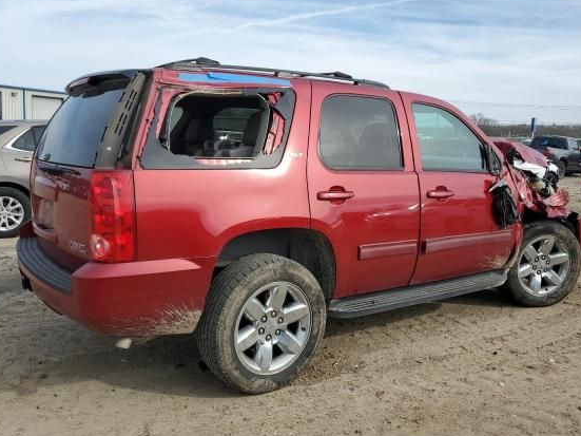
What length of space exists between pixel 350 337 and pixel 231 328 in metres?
1.44

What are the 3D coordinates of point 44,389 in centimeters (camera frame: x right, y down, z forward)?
(-148, 103, 357)

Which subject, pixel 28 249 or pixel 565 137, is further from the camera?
pixel 565 137

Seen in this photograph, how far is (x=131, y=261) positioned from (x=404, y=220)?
1.89 metres

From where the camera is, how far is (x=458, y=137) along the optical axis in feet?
15.2

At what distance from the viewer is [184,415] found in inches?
129

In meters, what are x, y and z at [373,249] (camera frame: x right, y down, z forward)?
(0.55, 0.21, 3.93)

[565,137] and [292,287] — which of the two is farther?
[565,137]

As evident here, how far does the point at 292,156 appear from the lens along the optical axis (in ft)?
11.8

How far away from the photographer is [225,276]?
3.39 m

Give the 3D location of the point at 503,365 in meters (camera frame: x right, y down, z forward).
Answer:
(1.44, 1.00, 4.00)

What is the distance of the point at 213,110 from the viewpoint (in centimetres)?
385

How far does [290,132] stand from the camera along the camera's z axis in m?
3.63

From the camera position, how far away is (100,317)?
10.1 ft

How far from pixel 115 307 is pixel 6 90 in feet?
74.6

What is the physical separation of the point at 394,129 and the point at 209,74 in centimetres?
144

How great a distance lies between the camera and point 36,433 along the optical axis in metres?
3.05

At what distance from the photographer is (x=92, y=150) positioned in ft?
10.8

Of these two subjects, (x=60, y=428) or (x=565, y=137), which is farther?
(x=565, y=137)

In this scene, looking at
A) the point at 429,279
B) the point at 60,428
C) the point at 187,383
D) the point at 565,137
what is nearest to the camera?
the point at 60,428

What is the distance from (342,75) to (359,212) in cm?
112

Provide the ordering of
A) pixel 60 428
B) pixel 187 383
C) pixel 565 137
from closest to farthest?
pixel 60 428, pixel 187 383, pixel 565 137

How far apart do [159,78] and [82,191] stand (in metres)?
0.74
